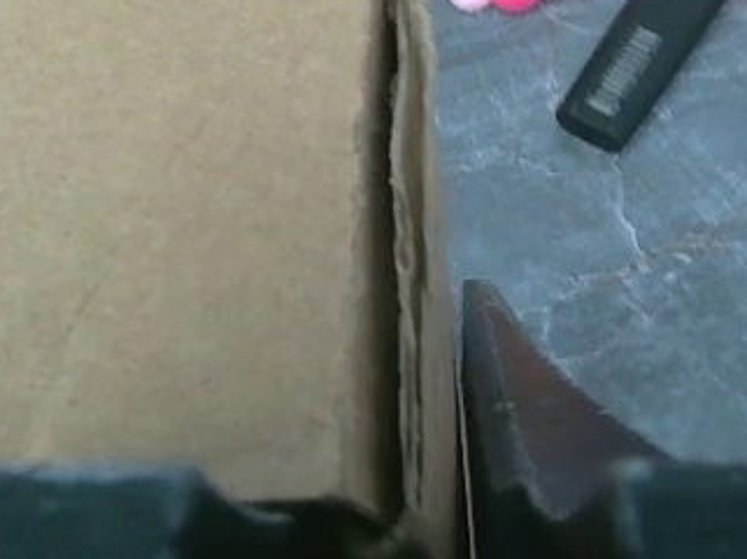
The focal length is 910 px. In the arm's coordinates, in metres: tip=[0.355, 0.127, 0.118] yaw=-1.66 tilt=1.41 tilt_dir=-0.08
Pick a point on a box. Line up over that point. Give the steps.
Box: pixel (63, 201)
Going straight down, the gripper lands at: (438, 301)
Error right in the picture ≈ -0.030 m
Error up in the picture ≈ -0.018 m (measured parallel to the ground, though from here the point appears above the landing spot)
Picture right, in the arm's axes = (cos(yaw), sin(yaw)) = (cos(-1.66), sin(-1.66)) = (-0.089, -0.996)
Picture up, in the arm's axes = (-sin(yaw), cos(yaw)) = (0.996, -0.089)
Move = error right · picture right + error up · picture up = -0.030 · (-0.089, -0.996) + (-0.018) · (0.996, -0.089) = (-0.015, 0.031) m
New position = tip + move = (0.355, 0.127) + (-0.015, 0.031) = (0.340, 0.158) m
Distance to move = √((-0.015)² + 0.031²) = 0.034 m
Already lined up (within 0.02 m)? 0.034 ≥ 0.02, so no
